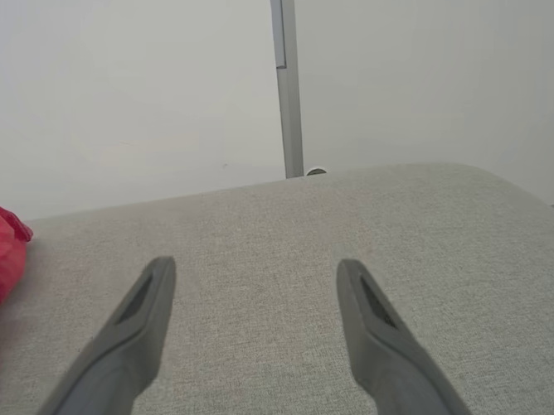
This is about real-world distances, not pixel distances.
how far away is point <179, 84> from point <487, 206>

~434 mm.

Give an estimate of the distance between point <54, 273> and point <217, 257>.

~137 mm.

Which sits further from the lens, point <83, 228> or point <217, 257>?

Point <83, 228>.

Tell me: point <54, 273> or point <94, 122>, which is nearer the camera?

Point <54, 273>.

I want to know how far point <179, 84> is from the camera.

~591 mm.

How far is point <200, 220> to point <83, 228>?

~121 mm.

